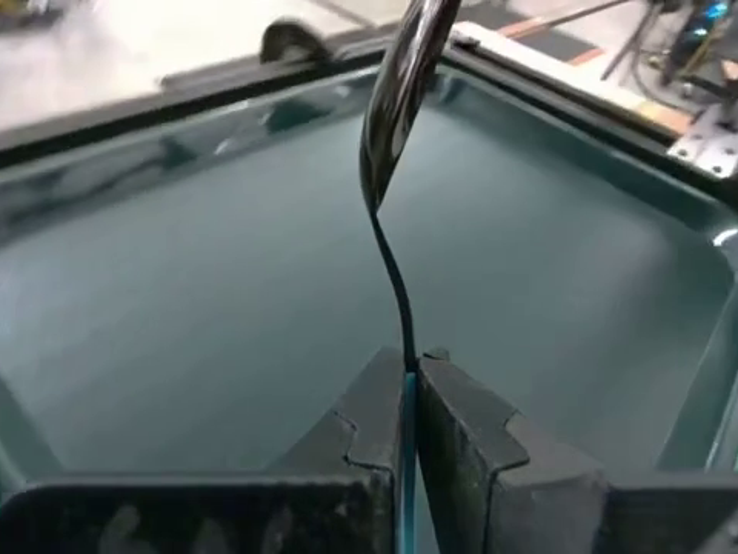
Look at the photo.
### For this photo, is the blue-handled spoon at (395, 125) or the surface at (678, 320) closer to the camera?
The blue-handled spoon at (395, 125).

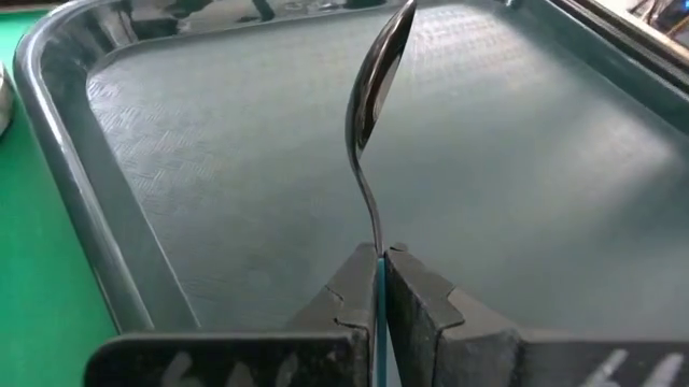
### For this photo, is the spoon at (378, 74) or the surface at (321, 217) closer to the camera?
The spoon at (378, 74).

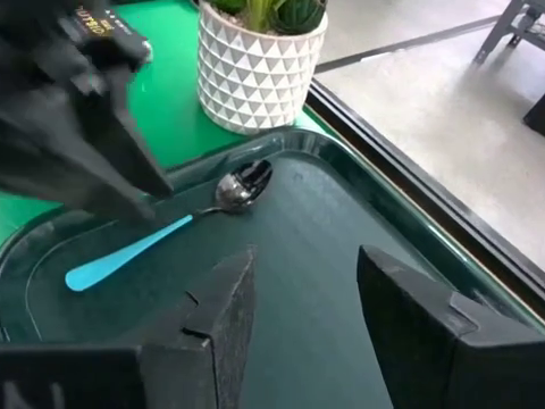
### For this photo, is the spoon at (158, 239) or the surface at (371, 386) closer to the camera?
The surface at (371, 386).

